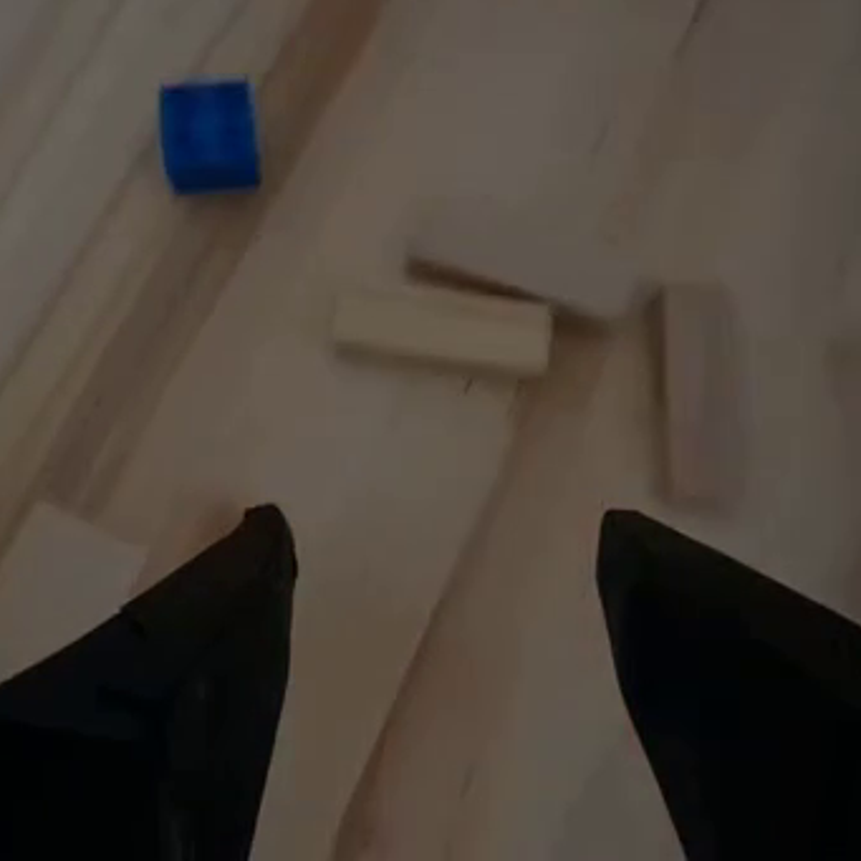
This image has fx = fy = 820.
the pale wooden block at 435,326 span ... 7.2 cm
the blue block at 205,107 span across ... 3.2 cm
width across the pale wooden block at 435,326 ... 2.4 cm
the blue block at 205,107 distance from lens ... 28.0 cm
